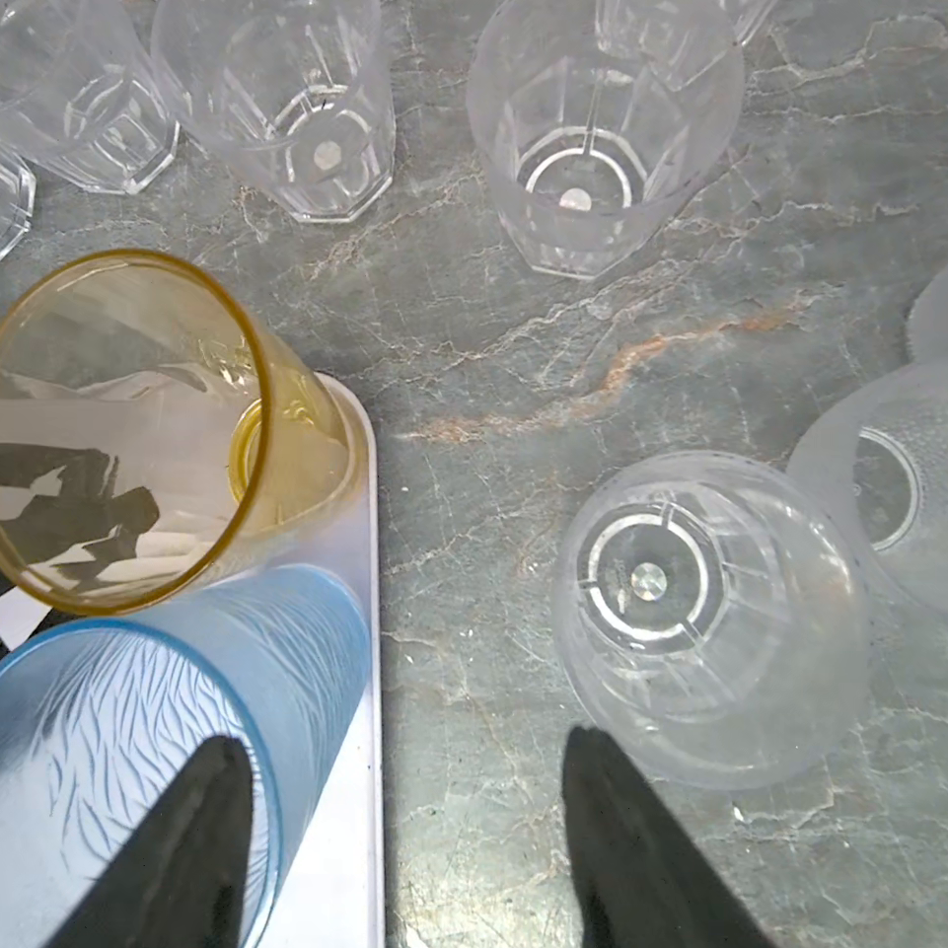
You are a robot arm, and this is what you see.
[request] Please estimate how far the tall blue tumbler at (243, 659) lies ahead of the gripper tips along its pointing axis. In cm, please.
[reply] 5.6 centimeters
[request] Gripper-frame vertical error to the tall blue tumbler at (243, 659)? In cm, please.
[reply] down: 4.1 centimeters
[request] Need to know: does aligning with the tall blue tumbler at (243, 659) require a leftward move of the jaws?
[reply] yes
